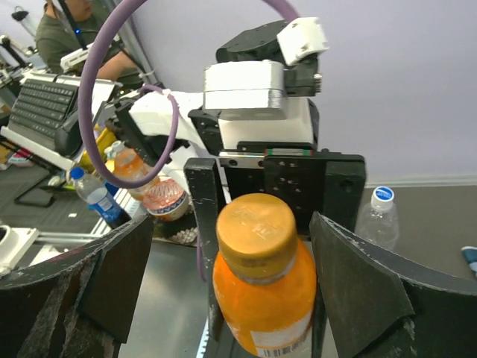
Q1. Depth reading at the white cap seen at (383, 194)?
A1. roughly 44.8 cm

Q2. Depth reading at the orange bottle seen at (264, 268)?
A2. roughly 13.6 cm

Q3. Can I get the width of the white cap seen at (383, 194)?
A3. roughly 3.0 cm

